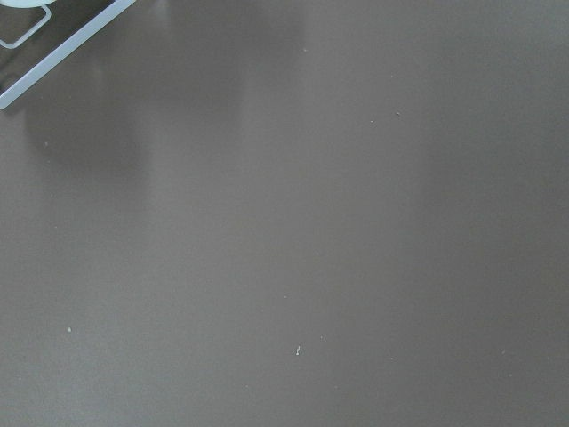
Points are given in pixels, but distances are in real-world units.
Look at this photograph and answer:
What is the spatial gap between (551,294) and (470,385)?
0.097 meters

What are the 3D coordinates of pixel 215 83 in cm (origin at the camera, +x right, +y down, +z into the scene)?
(-5.6, -10.6, 33.1)

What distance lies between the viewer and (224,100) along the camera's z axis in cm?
33.1

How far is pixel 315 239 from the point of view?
33.2 centimetres

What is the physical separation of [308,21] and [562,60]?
20.5 cm

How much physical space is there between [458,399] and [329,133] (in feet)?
0.778

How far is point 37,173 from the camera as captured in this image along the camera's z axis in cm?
33.3

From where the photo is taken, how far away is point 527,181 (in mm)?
330

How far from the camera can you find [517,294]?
0.331 meters

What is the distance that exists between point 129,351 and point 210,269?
0.305 feet

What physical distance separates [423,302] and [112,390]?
260 mm

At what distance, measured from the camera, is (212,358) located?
1.092ft

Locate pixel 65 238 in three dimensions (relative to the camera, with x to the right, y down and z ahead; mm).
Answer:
(-177, 18, 333)

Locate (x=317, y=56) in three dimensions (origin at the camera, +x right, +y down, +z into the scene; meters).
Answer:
(0.026, -0.127, 0.330)

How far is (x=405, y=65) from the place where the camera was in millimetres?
330

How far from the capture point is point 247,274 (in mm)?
332

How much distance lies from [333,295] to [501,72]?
0.223m

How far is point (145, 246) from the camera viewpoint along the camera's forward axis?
0.333m
